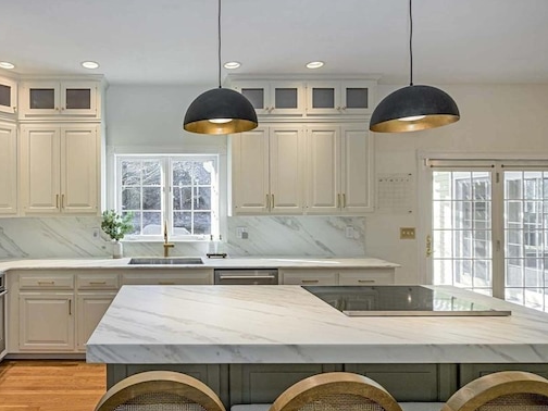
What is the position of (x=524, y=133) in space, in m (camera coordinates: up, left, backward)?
(0.75, -2.59, -4.75)

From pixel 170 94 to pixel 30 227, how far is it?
6.36 ft

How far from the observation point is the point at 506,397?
1.16 m

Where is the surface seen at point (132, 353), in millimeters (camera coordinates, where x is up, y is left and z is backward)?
(-529, 507, -1586)

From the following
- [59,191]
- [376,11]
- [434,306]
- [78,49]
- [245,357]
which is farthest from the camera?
[59,191]

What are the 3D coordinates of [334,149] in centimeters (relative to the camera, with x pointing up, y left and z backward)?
(53, -57, -427)

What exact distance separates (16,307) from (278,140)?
273 cm

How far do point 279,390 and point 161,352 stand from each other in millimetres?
523

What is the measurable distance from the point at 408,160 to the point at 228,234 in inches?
78.7

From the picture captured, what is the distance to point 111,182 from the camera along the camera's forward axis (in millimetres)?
4473

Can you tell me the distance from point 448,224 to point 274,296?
2925mm

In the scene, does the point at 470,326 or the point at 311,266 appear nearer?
the point at 470,326

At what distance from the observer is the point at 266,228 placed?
15.2ft

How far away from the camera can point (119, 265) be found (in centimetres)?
380

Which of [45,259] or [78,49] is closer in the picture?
[78,49]

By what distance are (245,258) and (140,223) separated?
115 centimetres

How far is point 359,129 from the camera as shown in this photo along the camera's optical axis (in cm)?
428

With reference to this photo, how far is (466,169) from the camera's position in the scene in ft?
15.6

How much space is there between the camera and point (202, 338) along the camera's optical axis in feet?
5.46

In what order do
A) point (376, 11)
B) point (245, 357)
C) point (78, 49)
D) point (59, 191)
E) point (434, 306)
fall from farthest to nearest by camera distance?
point (59, 191)
point (78, 49)
point (376, 11)
point (434, 306)
point (245, 357)

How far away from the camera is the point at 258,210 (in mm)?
4214

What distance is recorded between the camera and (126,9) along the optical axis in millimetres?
2703

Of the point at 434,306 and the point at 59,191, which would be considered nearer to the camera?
the point at 434,306
